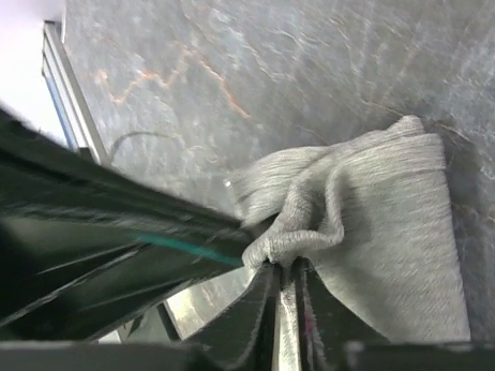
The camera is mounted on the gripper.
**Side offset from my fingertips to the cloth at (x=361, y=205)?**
23 mm to the right

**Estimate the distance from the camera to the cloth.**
131 mm

